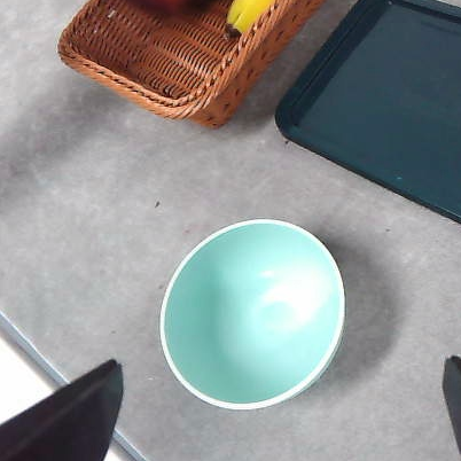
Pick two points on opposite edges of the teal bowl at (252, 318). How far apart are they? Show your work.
Real size ≈ 12.1 cm
Opposite edges: (252, 220), (252, 408)
Apparent size = 408 - 220 = 188 px
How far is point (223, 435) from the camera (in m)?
0.347
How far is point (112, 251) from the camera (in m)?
0.436
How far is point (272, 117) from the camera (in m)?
0.441
